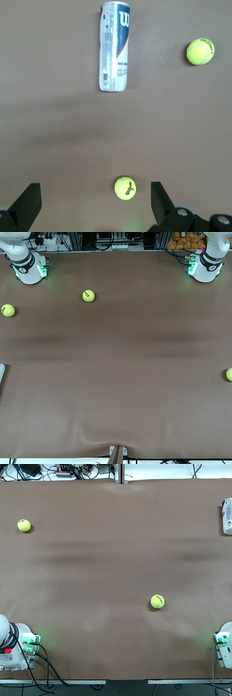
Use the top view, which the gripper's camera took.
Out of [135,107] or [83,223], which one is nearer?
[135,107]

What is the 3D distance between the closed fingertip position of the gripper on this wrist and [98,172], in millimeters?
475

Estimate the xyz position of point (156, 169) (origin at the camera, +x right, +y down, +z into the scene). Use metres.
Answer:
(0.134, 0.178, 0.622)

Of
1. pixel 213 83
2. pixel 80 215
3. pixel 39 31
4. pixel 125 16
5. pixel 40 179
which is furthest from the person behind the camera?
pixel 80 215

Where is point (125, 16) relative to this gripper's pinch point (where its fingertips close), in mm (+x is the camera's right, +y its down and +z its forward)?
(40, -302, 292)

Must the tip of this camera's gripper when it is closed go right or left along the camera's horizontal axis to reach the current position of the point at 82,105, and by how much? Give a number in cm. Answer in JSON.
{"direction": "left", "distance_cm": 8.3}

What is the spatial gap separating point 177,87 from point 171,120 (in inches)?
3.91

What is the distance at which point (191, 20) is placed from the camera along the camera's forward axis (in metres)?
0.513

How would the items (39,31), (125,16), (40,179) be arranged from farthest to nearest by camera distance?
1. (40,179)
2. (39,31)
3. (125,16)

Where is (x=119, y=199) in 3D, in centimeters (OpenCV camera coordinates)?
(1.1, 29.2, 64.8)

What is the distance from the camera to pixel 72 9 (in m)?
0.497

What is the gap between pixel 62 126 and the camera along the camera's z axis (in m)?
0.576

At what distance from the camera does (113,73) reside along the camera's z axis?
0.477 m

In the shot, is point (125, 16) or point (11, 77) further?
point (11, 77)

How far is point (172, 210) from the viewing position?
110 millimetres

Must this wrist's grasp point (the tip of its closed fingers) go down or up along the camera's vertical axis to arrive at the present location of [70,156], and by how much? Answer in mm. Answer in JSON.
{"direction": "down", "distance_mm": 72}

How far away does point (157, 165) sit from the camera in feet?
2.030

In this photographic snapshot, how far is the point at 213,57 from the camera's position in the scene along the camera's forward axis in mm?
539

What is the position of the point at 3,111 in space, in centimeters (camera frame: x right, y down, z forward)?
(-34.8, -1.3, 55.9)

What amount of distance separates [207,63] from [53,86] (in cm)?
45.1

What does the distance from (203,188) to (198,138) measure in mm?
188

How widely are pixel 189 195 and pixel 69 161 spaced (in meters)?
0.428

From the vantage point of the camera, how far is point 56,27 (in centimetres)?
50.6

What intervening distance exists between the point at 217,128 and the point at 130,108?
0.918 ft

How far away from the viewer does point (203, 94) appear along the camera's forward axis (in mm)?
564

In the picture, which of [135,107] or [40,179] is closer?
[135,107]

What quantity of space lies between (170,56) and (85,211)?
0.587 meters
